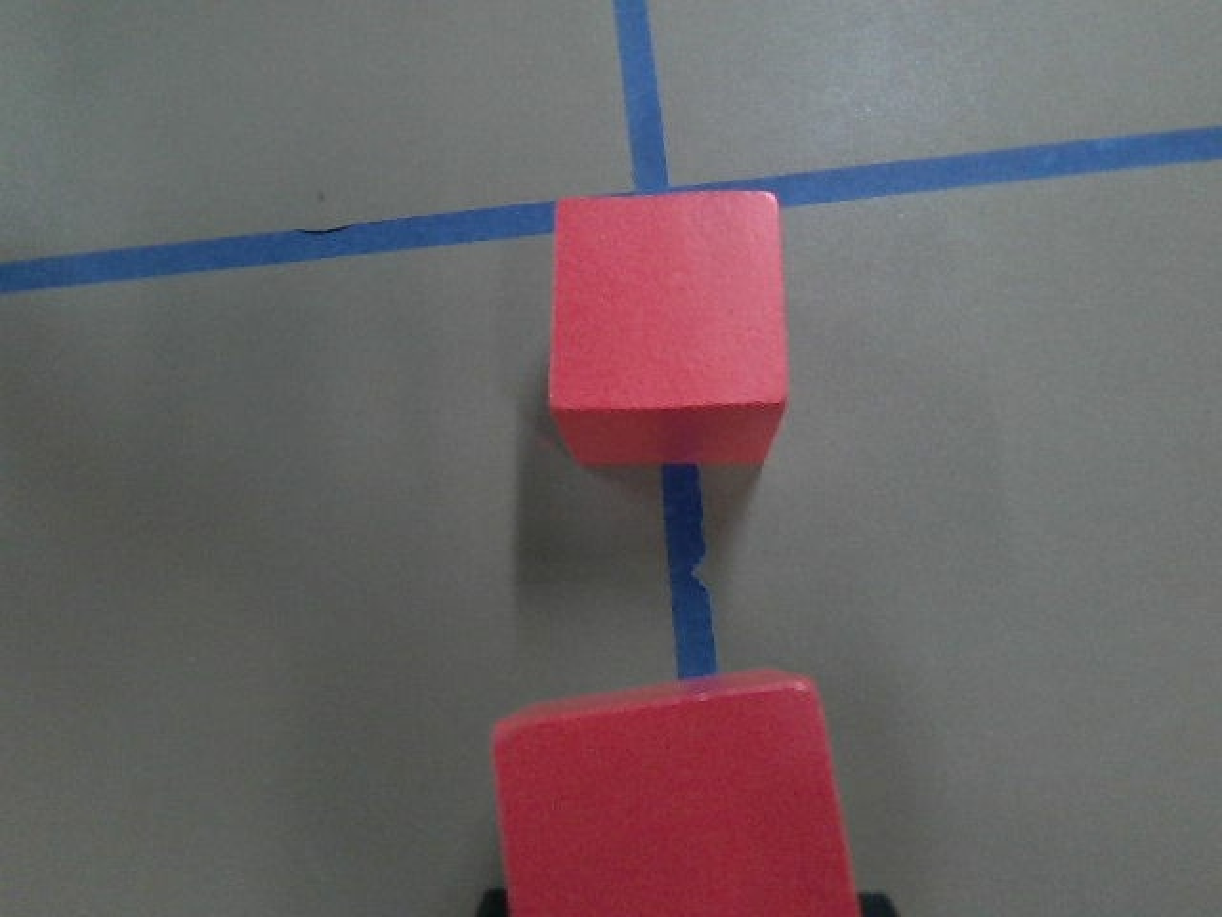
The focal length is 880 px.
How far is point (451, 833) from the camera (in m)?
0.22
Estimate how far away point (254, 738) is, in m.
0.23
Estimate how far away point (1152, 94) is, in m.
0.24
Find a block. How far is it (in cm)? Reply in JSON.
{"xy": [669, 373], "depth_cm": 18.7}
